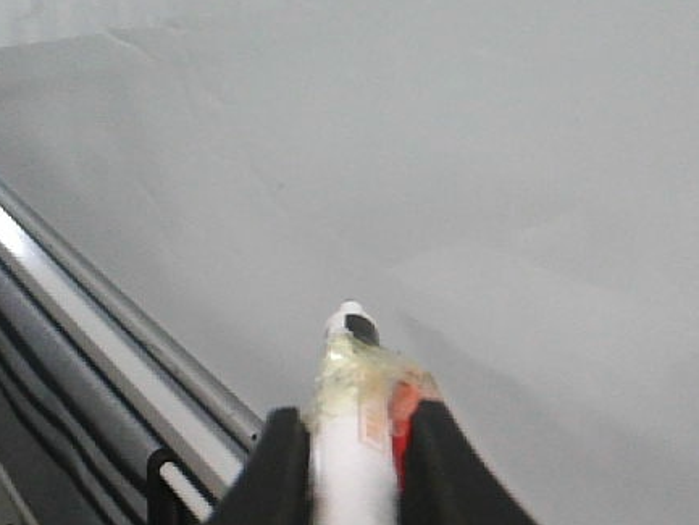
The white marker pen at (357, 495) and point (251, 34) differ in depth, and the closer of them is the white marker pen at (357, 495).
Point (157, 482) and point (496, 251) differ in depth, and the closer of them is point (496, 251).
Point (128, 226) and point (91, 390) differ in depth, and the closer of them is point (128, 226).
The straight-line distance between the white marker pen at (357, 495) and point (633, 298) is 128 mm.
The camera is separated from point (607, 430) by 222 mm.
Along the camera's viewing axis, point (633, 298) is 202 mm out.
